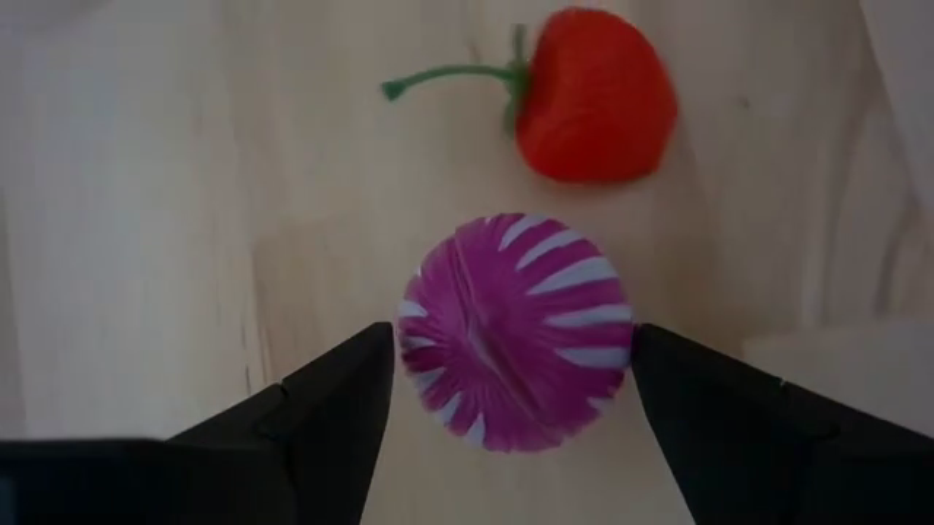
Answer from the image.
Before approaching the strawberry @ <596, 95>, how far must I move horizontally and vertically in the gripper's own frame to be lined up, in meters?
0.017 meters right; 0.055 meters up
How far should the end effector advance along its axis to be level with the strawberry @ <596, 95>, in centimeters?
1.2 centimeters
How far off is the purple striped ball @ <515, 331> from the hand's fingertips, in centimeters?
1.2 centimeters
